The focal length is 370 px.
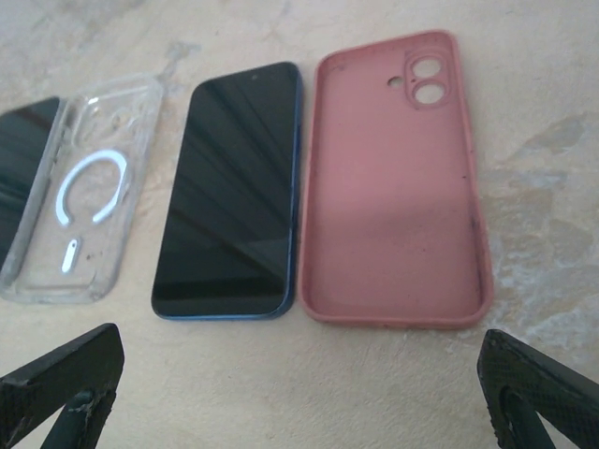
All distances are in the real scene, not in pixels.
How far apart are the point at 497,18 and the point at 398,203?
121mm

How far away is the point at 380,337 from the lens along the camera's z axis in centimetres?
14.6

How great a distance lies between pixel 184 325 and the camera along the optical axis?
0.173m

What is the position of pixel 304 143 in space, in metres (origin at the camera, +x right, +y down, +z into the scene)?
(0.004, -0.043, 0.199)

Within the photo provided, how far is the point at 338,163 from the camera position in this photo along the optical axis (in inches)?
7.36

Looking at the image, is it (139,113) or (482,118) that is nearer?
(482,118)

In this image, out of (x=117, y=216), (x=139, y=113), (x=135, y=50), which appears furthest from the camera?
(x=135, y=50)

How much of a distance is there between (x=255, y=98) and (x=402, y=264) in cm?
12.6

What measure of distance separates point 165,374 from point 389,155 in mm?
147

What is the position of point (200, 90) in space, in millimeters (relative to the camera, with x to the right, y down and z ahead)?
(-61, -83, 231)

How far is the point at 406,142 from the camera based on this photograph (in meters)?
0.180

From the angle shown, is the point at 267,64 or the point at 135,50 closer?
the point at 267,64

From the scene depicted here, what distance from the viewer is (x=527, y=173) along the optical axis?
0.156m

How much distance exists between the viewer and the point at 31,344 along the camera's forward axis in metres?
0.196

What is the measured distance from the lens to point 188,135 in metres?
0.218

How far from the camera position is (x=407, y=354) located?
0.140 meters

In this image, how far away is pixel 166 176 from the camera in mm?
219

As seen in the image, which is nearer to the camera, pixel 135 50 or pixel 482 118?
pixel 482 118

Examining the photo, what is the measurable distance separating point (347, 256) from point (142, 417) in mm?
115

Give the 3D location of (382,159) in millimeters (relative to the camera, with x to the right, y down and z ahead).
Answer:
(41, -31, 180)

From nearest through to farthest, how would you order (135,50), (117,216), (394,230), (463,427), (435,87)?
(463,427) < (394,230) < (435,87) < (117,216) < (135,50)

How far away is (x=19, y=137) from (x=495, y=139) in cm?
31.5
